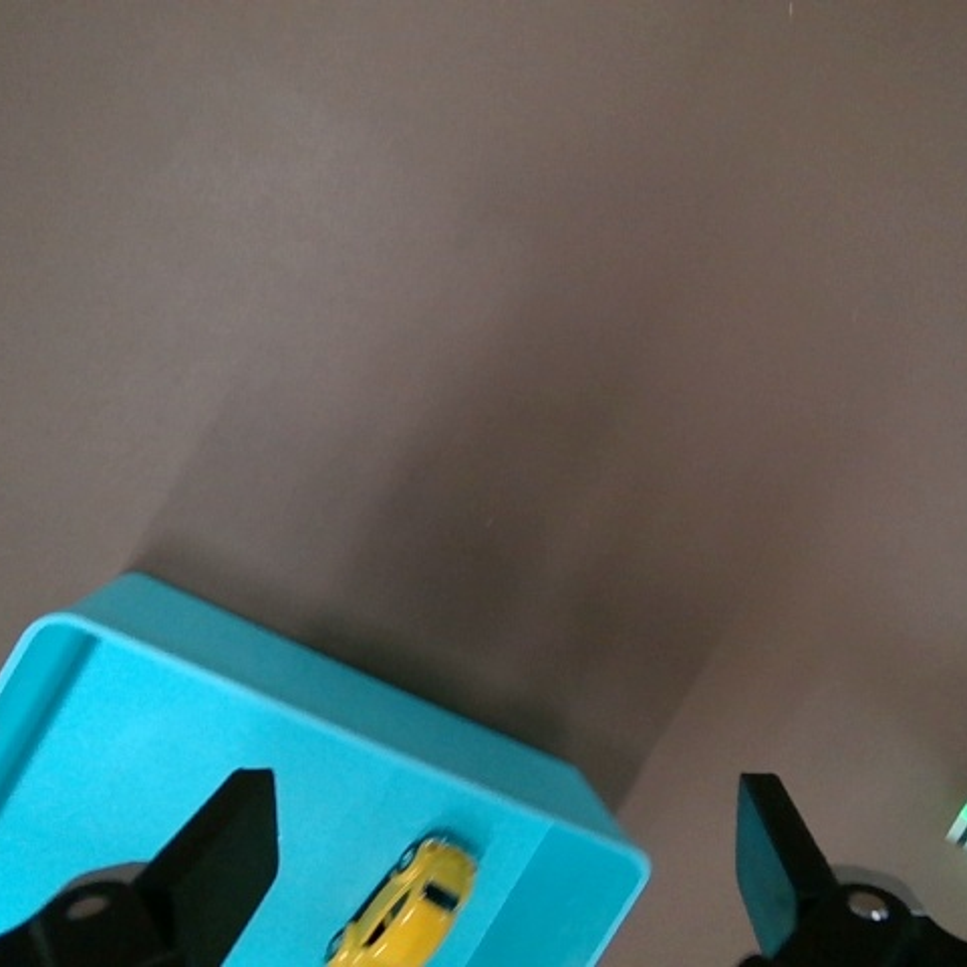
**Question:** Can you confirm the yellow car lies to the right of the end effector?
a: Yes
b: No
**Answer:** b

